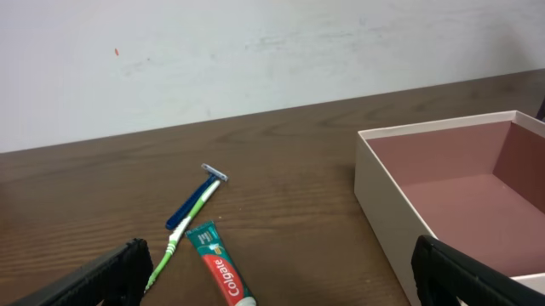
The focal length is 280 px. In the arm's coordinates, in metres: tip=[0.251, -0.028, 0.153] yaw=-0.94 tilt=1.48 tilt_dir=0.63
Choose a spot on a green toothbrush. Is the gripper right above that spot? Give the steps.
Green toothbrush: pixel (176, 234)
Spot straight below the gripper: below the image
Offset right in the image ≈ -0.128 m
Offset up in the image ≈ 0.163 m
Image right, in the arm's axes = (cos(yaw), sin(yaw)) = (cos(-0.94), sin(-0.94)) = (0.590, -0.808)
Image up, in the arm's axes = (-sin(yaw), cos(yaw)) = (0.808, 0.590)
Move = offset right × image right + offset up × image up = -0.128 × (0.590, -0.808) + 0.163 × (0.808, 0.590) = (0.056, 0.200) m
New position = tip + move = (0.251, -0.028) + (0.056, 0.200) = (0.307, 0.172) m
Length of the move = √(0.056² + 0.200²) = 0.208 m
Lined up (within 0.02 m)? 0.208 ≥ 0.02, so no
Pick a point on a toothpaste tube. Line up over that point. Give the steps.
Toothpaste tube: pixel (203, 236)
Spot straight below the gripper: below the image
Offset right in the image ≈ -0.094 m
Offset up in the image ≈ 0.156 m
Image right, in the arm's axes = (cos(yaw), sin(yaw)) = (cos(-0.94), sin(-0.94)) = (0.590, -0.808)
Image up, in the arm's axes = (-sin(yaw), cos(yaw)) = (0.808, 0.590)
Move = offset right × image right + offset up × image up = -0.094 × (0.590, -0.808) + 0.156 × (0.808, 0.590) = (0.071, 0.168) m
New position = tip + move = (0.251, -0.028) + (0.071, 0.168) = (0.322, 0.140) m
Length of the move = √(0.071² + 0.168²) = 0.182 m
Lined up to begin with (within 0.02 m)? 0.182 ≥ 0.02, so no
